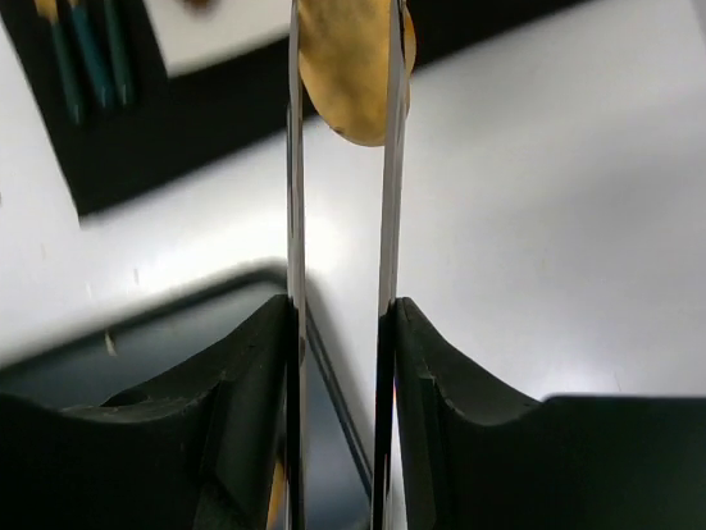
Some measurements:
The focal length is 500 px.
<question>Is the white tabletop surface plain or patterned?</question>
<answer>Plain</answer>
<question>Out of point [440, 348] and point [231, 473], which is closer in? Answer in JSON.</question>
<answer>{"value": "point [231, 473]"}</answer>
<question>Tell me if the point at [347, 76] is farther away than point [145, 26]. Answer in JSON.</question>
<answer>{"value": false}</answer>
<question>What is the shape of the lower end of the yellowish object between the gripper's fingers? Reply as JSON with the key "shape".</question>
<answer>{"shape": "rounded"}</answer>
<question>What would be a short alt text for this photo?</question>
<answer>Gripper holding a yellowish object above a white table</answer>
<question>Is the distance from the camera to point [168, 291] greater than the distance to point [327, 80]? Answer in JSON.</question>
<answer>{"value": true}</answer>
